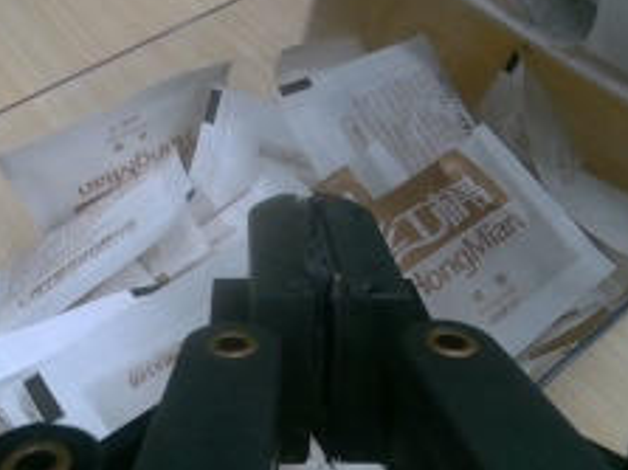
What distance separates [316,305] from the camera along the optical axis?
0.275 ft

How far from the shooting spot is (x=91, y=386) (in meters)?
0.118

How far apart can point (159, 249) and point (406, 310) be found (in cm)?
8.1

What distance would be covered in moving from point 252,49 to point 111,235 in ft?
0.219

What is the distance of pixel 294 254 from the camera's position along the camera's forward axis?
3.59 inches

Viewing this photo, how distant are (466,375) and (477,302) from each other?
3.22 inches

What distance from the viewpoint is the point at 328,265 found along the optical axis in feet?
0.296

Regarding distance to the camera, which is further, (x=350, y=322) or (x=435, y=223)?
(x=435, y=223)

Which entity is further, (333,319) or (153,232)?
(153,232)

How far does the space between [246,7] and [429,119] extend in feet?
0.193

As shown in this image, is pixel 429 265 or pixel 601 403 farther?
pixel 601 403

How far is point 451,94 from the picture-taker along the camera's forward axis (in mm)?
176

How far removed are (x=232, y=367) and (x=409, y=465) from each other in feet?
0.082

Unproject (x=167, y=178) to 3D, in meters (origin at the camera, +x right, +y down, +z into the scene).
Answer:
(-0.037, -0.014, 0.152)

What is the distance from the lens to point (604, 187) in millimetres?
168

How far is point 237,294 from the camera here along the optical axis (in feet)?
0.296

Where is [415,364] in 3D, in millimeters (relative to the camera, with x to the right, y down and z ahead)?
(11, 14, 70)

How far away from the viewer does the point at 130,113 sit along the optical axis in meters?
0.159

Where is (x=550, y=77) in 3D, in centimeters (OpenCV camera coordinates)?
(6.2, -4.2, 16.7)

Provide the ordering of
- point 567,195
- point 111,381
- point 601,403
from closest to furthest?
point 111,381
point 567,195
point 601,403

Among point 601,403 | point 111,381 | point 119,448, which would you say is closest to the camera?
point 119,448

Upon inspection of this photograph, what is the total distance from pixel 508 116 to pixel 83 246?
12.0 centimetres

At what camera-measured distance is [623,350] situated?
218 mm
